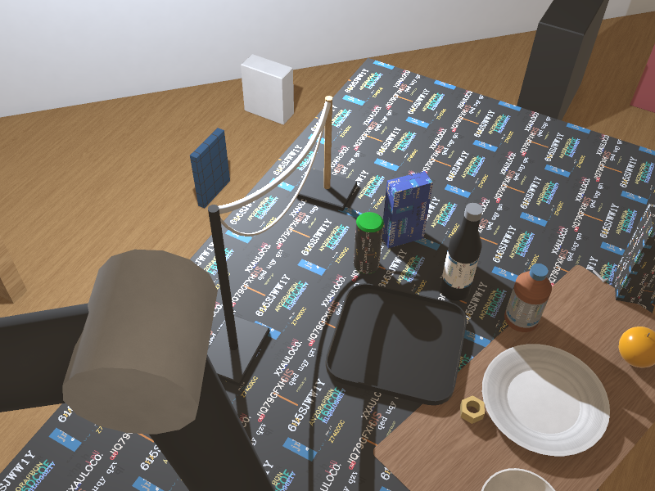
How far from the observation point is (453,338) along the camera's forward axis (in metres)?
1.37

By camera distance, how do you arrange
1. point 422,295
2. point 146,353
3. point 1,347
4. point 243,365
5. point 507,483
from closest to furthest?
point 146,353
point 1,347
point 507,483
point 243,365
point 422,295

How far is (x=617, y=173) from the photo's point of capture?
168.4 centimetres

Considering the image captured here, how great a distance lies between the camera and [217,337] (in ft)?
4.42

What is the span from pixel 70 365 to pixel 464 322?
96.6cm

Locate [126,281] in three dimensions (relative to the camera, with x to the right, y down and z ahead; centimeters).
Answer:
(-15.5, 2.7, 55.8)

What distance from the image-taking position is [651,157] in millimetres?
1721

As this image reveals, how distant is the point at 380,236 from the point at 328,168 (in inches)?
9.71

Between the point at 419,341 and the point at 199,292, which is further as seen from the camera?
the point at 419,341

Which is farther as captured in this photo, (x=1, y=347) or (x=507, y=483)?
(x=507, y=483)

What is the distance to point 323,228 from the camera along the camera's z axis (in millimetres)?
1554

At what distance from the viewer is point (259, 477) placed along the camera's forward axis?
76.1 centimetres

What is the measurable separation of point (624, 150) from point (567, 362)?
661mm

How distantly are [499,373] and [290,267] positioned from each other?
46.3cm

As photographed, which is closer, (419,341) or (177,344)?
(177,344)

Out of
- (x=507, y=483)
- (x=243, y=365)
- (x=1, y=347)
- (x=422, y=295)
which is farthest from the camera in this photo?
(x=422, y=295)

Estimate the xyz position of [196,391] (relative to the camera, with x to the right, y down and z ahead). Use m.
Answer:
(-0.098, 0.110, 0.545)

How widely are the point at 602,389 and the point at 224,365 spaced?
67.5 cm

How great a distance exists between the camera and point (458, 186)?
1.65 m

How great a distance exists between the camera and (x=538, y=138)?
1760 millimetres

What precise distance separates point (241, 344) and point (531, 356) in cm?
53.7

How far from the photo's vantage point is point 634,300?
142.7 centimetres

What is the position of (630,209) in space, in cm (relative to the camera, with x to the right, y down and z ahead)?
(67.2, -8.1, 160.7)
